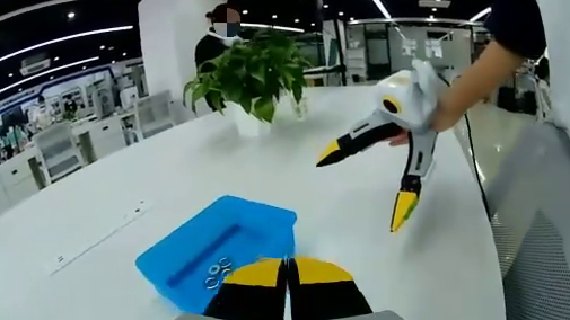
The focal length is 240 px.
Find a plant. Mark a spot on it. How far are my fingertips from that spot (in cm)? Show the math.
Where the fingertips would meet: at (292, 261), depth ≈ 11.6 cm
Plant: at (260, 68), depth ≈ 58.9 cm
Forward = object depth - fingertip depth = 58.9 - 11.6 = 47.3 cm
Right of the fingertips ≈ -7.0 cm
Down from the fingertips ≈ -27.1 cm
Distance = √(forward² + right² + down²) = √(47.3² + (-7.0)² + (-27.1)²) = 55.0 cm
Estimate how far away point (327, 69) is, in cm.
194.1
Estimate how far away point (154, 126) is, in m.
2.327
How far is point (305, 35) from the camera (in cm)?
493.0
